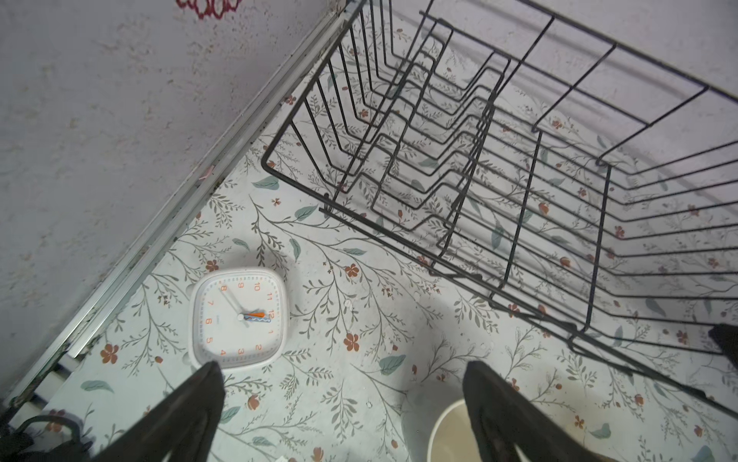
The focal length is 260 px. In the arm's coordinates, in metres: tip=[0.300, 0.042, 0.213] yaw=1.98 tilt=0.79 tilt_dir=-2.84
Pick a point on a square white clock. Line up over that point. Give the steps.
Square white clock: pixel (237, 318)
Where the gripper would land: (331, 336)
Error right in the image ≈ -0.091 m
Error up in the image ≈ 0.017 m
Image right, in the arm's axes = (cos(yaw), sin(yaw)) = (cos(1.98), sin(1.98)) = (-0.398, 0.917)
Image up, in the arm's axes = (-sin(yaw), cos(yaw)) = (-0.917, -0.398)
Move = error right * image right + error up * image up = -0.091 * (-0.398, 0.917) + 0.017 * (-0.917, -0.398) = (0.021, -0.090) m
Goal = tip + move = (0.300, 0.042) + (0.021, -0.090) = (0.321, -0.048) m
Distance to move = sqrt(0.021^2 + (-0.090)^2) = 0.092 m
Already lined up (within 0.02 m)? 0.092 >= 0.02, so no
